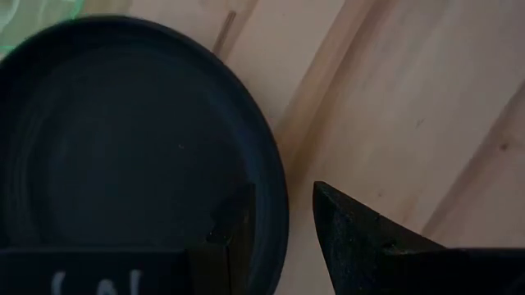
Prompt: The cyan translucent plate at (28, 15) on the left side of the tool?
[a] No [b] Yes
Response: [b]

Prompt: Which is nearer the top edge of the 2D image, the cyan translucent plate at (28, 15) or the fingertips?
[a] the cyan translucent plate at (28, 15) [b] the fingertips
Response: [a]

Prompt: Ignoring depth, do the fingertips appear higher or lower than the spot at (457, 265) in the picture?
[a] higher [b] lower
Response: [a]

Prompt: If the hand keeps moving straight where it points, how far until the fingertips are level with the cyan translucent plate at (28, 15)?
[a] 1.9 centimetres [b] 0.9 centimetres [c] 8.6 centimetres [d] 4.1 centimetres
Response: [c]

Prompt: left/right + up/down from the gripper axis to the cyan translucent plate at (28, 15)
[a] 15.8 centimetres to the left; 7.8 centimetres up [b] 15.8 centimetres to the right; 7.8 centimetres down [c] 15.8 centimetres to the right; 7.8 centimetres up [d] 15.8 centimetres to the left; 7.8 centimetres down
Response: [a]

